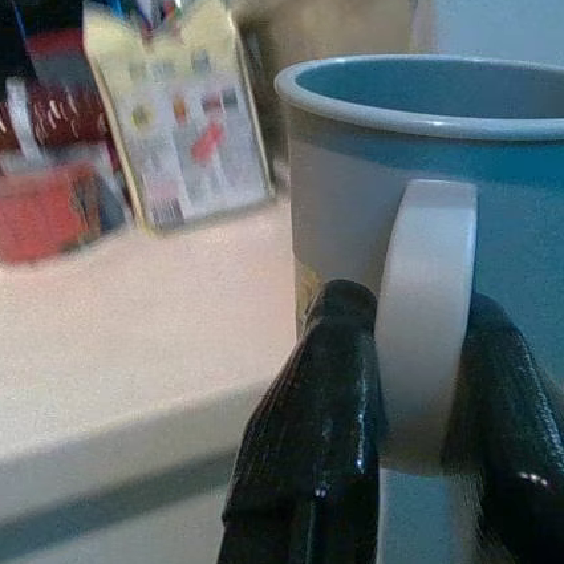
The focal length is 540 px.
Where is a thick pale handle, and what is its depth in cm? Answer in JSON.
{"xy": [426, 282], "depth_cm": 7.4}
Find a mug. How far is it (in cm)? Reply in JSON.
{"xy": [450, 178], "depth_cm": 9.6}
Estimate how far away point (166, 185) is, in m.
0.522
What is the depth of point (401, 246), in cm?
7.8
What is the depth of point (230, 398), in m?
0.264
